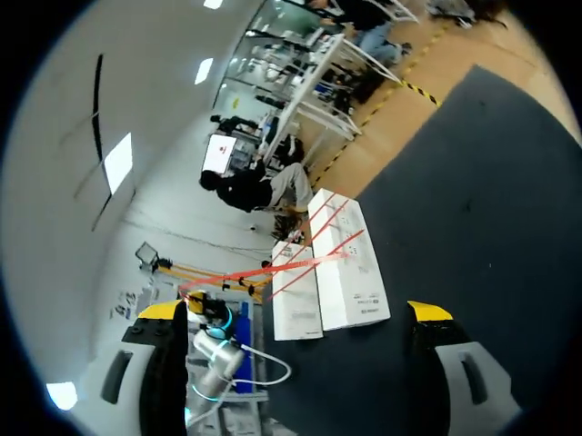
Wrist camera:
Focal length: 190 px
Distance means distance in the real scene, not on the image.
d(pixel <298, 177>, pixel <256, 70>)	15 ft.
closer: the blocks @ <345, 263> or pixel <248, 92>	The blocks @ <345, 263>.
